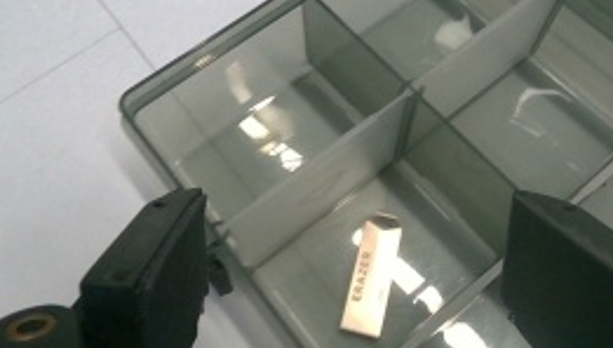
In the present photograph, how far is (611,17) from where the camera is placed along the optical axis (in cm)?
15.0

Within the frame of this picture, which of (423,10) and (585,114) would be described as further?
(423,10)

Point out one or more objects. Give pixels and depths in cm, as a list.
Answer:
- eraser [372,273]: 15.1 cm

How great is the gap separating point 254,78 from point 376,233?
65 mm

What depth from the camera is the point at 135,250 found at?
2.86 inches

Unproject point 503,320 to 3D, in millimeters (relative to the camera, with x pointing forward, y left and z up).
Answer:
(148, -58, -43)

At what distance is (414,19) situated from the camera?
0.640 feet

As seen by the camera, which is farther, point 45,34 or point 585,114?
point 45,34

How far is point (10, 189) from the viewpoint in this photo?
17.8 centimetres

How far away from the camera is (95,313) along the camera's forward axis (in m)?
0.064

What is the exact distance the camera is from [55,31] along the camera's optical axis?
0.205 metres

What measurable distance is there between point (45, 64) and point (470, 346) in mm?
182

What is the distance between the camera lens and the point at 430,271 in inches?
6.13

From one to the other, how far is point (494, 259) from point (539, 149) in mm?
43

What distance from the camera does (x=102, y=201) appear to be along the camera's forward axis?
17.4cm

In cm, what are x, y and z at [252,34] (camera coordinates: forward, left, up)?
(15.5, 1.6, 4.2)

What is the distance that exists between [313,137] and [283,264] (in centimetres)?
4.6

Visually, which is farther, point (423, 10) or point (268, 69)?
point (423, 10)
